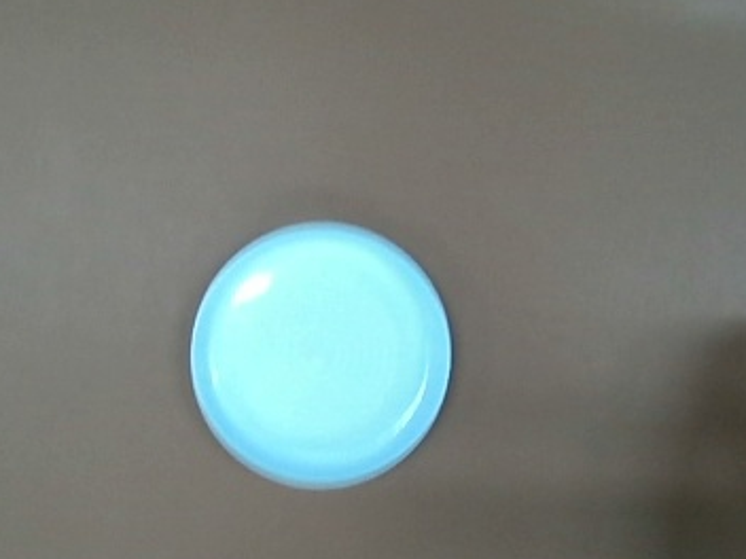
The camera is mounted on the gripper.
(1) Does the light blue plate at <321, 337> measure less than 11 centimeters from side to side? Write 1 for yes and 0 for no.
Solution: 0
